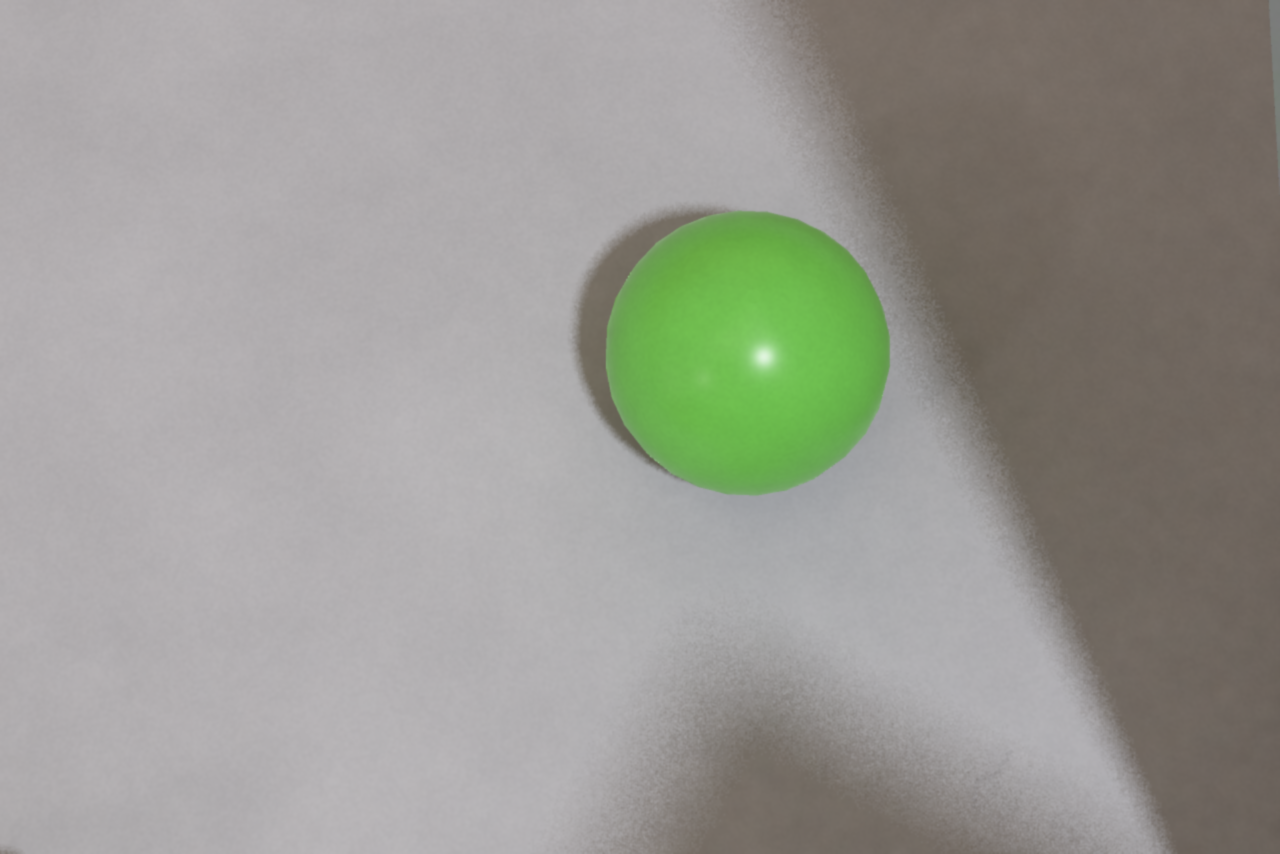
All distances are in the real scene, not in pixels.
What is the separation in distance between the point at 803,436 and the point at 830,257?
0.03m

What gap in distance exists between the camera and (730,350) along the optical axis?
374 mm

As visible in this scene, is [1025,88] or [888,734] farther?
[1025,88]

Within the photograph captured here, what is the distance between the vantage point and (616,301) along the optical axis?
0.39 metres

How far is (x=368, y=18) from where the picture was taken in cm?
43.5

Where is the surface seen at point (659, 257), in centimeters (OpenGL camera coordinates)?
(0.3, 2.3, -38.5)

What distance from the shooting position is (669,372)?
37.8 cm

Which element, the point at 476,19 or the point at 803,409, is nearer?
the point at 803,409

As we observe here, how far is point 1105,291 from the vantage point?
41.9 cm

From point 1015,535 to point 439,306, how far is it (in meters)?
0.09

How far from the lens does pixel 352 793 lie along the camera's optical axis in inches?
15.42

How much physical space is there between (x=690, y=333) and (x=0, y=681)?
0.11 meters

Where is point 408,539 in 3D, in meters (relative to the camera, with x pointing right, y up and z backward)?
(-0.033, -0.016, -0.405)

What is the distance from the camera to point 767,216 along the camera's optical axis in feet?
1.27

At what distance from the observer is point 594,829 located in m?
0.39

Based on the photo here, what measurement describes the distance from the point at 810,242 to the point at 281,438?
0.277ft

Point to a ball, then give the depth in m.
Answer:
(747, 352), 0.374 m

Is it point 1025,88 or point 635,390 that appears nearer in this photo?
point 635,390
